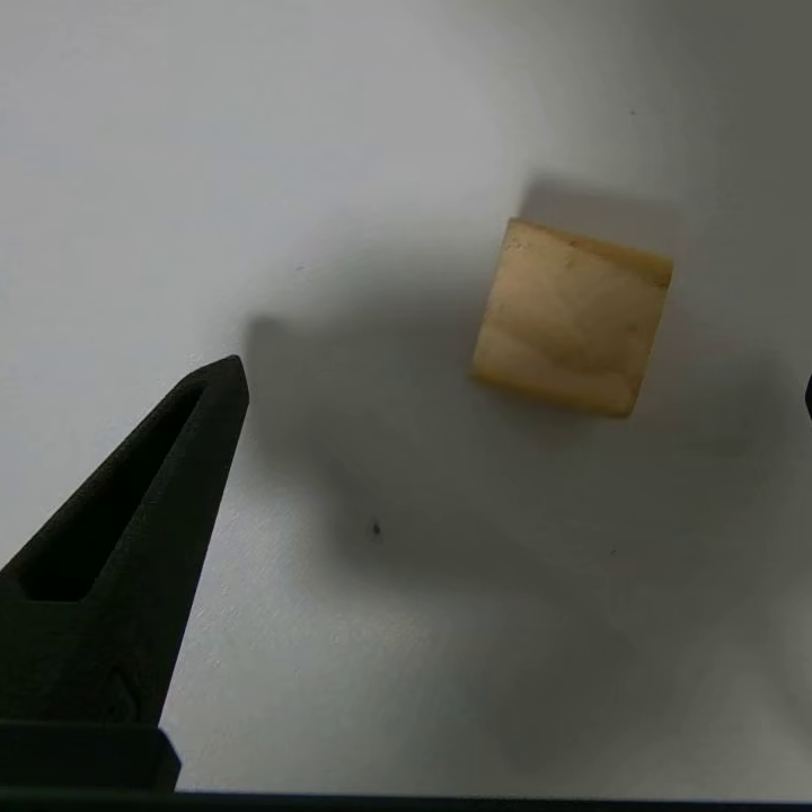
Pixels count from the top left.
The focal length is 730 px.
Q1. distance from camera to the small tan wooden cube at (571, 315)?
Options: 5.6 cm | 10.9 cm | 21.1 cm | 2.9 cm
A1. 10.9 cm

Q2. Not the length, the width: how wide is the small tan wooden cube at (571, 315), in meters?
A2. 0.025 m

